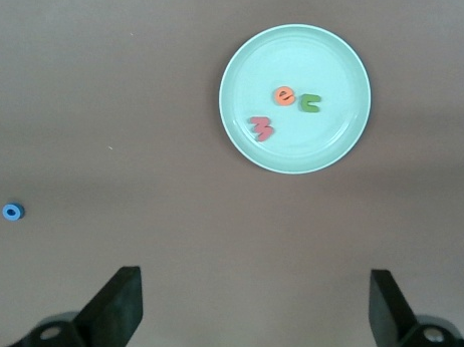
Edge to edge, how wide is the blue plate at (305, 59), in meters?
0.20 meters
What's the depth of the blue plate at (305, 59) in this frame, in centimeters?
51 centimeters
